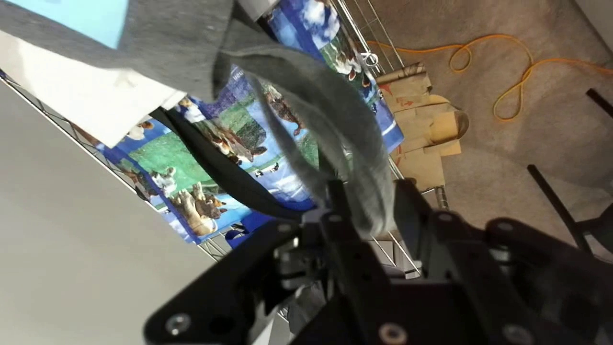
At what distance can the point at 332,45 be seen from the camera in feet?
1.250

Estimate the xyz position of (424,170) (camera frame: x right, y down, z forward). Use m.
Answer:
(0.279, -0.006, 0.849)

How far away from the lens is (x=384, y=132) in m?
0.465

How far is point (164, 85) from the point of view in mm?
398

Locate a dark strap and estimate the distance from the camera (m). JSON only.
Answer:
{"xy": [220, 175], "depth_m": 0.488}

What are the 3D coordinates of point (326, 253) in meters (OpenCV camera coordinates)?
(0.005, 0.023, 0.101)

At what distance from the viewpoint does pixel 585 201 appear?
172.3 centimetres

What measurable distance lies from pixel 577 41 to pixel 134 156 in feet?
5.138

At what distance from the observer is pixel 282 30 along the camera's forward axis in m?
0.362

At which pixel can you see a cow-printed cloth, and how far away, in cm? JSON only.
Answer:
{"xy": [157, 154], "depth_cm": 52.2}

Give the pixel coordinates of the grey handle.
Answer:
(366, 149)

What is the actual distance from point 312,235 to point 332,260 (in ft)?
0.075

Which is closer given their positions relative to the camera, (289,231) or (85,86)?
(289,231)

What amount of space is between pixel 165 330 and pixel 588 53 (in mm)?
1736

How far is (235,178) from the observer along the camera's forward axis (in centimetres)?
49.6

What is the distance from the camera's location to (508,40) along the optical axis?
1359 mm

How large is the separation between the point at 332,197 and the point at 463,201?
1.846 meters

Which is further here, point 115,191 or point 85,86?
point 115,191

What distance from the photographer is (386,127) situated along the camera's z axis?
0.463m

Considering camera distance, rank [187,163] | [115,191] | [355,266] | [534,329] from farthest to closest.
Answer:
[115,191], [187,163], [355,266], [534,329]
